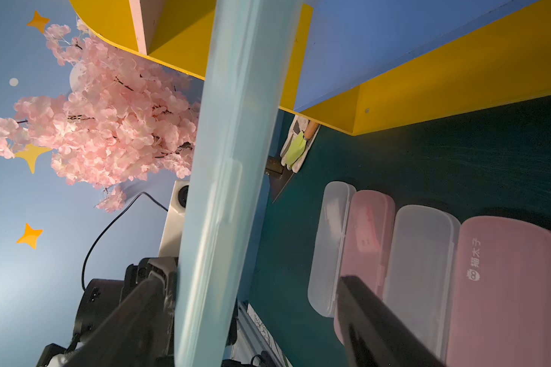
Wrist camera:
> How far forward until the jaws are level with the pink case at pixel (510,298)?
0.086 metres
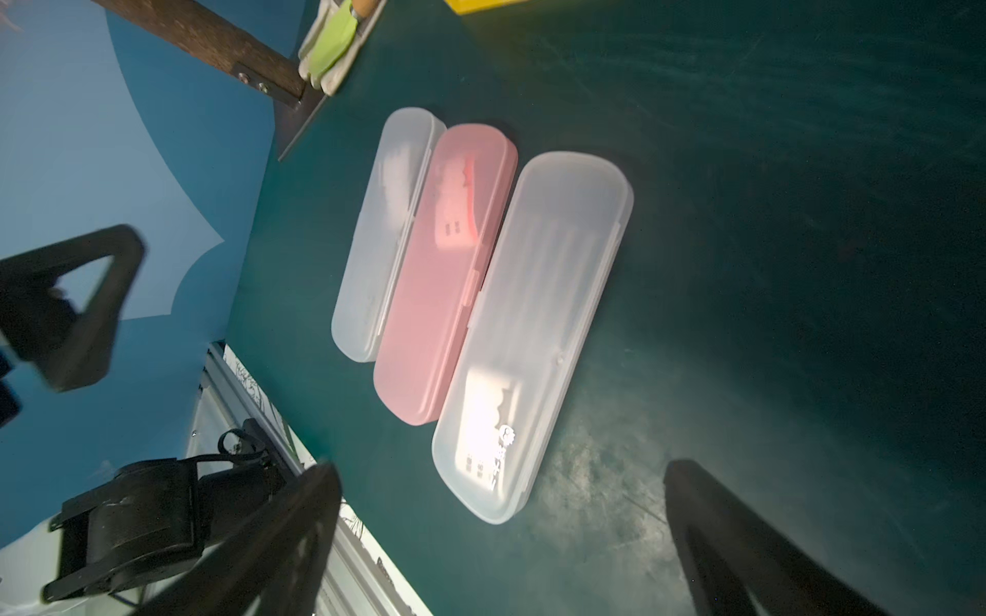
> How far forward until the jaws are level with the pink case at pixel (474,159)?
0.214 metres
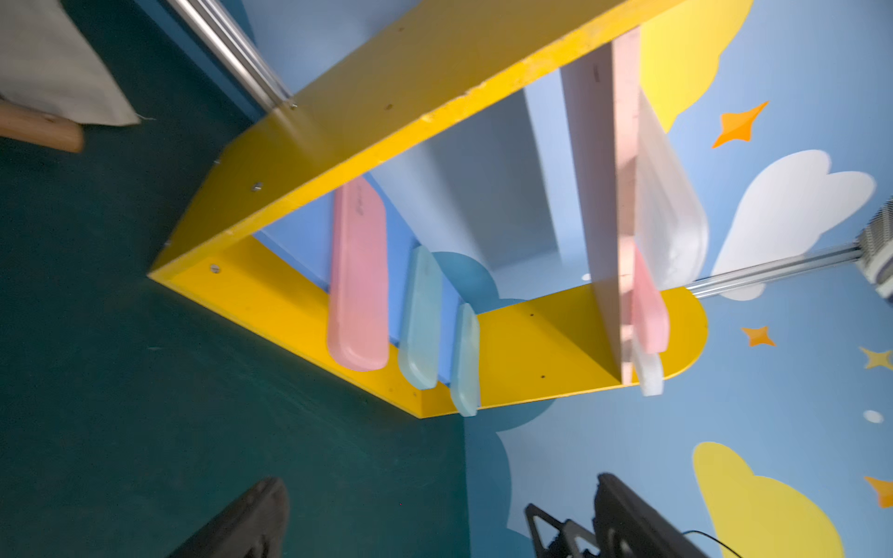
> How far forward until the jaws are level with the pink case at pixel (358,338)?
0.187 metres
